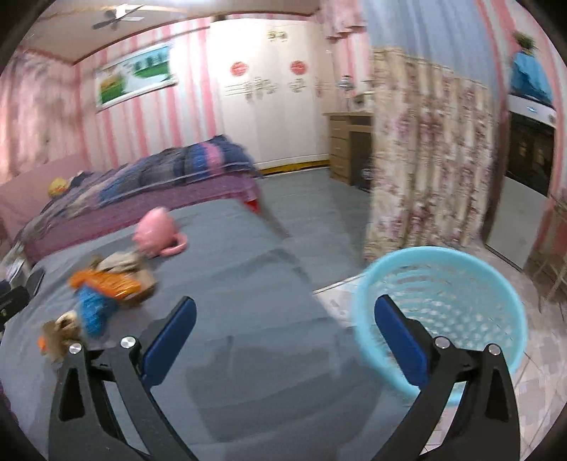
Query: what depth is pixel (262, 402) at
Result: About 14.6 centimetres
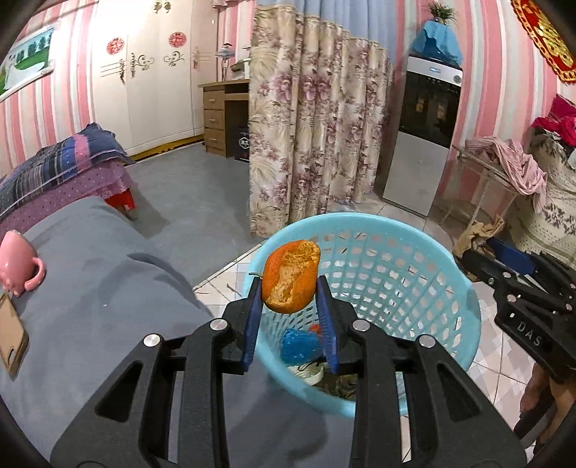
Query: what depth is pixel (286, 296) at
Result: About 10.3 centimetres
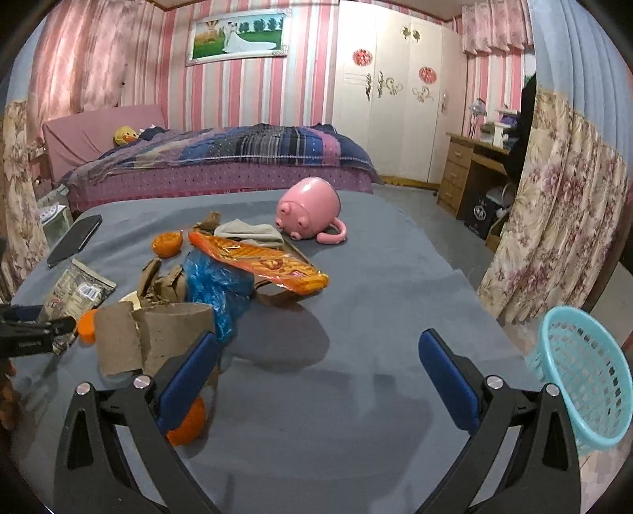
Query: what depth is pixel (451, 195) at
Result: About 195.4 centimetres
